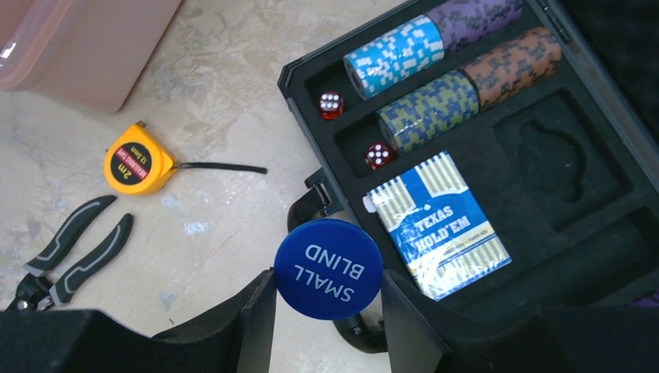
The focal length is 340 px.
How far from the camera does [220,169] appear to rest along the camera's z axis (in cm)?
32.1

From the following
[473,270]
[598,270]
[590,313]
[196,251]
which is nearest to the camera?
[590,313]

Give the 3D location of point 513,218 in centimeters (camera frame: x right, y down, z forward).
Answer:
(12.8, 2.0, 24.2)

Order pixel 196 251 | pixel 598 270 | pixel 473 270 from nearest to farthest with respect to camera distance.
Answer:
pixel 473 270 < pixel 598 270 < pixel 196 251

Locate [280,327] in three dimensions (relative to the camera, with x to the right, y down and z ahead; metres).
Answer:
(-0.049, 0.123, 0.302)

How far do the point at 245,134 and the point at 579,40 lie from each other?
0.285m

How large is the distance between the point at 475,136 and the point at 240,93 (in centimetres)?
21.8

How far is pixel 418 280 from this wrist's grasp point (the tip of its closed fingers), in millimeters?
113

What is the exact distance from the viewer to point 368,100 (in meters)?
0.263

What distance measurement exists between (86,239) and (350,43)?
30.8 cm

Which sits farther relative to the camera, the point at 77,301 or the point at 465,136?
the point at 77,301

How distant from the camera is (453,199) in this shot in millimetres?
240

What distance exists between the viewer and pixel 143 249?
0.319 metres

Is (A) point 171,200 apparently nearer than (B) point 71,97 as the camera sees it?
No

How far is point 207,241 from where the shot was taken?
31.5 centimetres

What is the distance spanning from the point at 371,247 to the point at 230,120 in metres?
0.235

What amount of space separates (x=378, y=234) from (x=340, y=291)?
10.8 centimetres

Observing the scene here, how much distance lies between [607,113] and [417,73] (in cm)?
14.3

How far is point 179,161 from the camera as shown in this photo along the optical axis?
0.325 metres

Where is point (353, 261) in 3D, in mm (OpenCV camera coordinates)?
(8, 30, 145)

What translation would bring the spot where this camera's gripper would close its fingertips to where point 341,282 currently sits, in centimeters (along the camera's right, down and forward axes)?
(0.5, 0.4, 0.0)

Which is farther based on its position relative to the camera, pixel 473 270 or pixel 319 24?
pixel 319 24

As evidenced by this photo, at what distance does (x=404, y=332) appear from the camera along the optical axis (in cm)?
9.5

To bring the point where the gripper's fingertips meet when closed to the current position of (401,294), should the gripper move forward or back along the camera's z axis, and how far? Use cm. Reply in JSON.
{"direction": "back", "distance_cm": 4.2}

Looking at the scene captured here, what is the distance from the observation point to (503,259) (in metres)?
0.233

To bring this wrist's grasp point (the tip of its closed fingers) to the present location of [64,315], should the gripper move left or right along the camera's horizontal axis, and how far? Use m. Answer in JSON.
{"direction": "left", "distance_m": 0.025}

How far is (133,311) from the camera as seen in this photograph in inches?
12.33
